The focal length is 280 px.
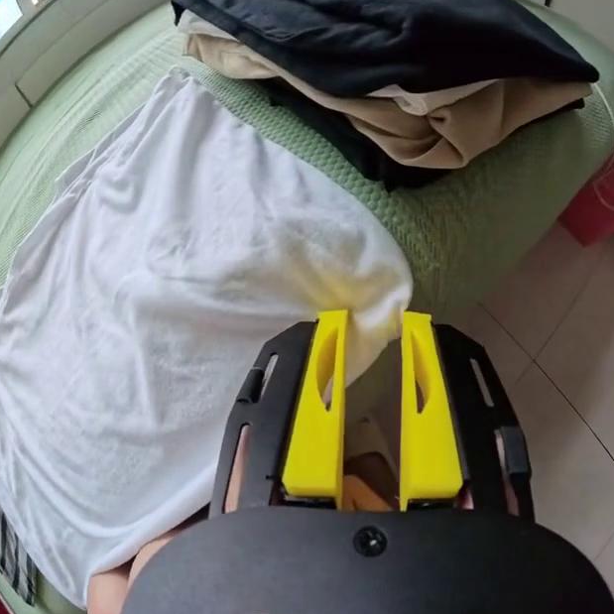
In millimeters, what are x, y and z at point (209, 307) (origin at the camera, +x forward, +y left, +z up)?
(172, 61, 1)

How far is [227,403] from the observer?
0.164m

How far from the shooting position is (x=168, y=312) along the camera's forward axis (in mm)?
185

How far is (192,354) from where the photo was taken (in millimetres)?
176

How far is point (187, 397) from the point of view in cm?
17.0

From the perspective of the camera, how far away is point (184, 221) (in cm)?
20.3

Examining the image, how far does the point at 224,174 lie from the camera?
204mm

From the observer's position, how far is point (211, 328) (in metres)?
0.176

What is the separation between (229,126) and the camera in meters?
0.222

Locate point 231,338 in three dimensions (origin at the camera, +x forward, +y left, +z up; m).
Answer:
(0.172, 0.047, -0.019)

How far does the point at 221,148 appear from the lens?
0.215m

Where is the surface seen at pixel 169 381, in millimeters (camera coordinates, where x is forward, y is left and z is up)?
(175, 94, -47)
